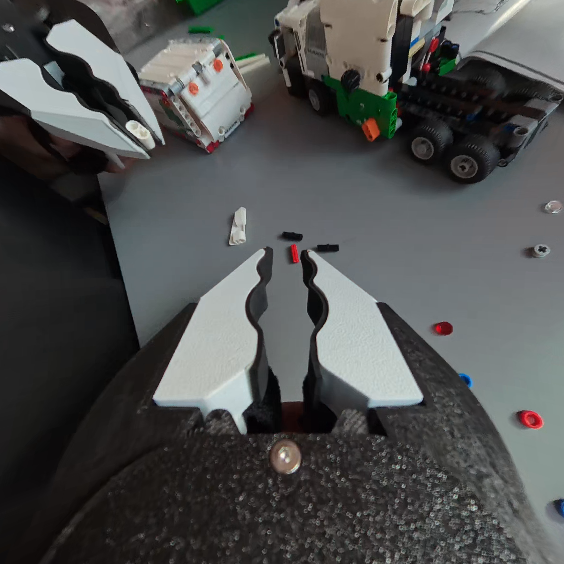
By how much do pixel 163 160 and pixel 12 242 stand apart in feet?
0.524

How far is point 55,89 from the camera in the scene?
0.153 metres

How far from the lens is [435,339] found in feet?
0.492

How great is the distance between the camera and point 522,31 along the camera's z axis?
20.0 centimetres

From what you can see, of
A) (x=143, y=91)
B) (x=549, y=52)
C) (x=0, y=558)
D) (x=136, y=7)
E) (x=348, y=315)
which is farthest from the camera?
(x=136, y=7)

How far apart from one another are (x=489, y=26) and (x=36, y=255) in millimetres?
423

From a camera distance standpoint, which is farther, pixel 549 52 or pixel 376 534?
pixel 549 52

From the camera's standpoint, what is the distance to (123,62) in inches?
6.31

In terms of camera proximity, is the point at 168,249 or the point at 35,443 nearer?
the point at 35,443

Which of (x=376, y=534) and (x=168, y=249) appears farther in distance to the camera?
(x=168, y=249)

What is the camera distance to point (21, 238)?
0.205m

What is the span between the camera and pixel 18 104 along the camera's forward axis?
0.482 feet

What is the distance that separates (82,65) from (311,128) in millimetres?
176

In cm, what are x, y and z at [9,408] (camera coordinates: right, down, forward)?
(-15.8, 7.3, 15.6)

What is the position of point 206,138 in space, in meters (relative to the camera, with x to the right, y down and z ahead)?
(-0.076, -0.147, 0.263)

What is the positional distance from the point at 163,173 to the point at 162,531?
312mm

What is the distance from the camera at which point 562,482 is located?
0.373ft

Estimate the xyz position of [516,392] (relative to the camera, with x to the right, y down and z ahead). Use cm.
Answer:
(12.2, 5.7, 13.0)

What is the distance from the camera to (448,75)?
21.6 cm

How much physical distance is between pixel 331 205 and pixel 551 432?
0.184 meters

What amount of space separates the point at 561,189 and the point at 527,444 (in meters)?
0.157

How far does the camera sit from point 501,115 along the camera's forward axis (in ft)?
0.520

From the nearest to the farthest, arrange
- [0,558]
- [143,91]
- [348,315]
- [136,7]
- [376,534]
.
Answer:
1. [376,534]
2. [348,315]
3. [0,558]
4. [143,91]
5. [136,7]
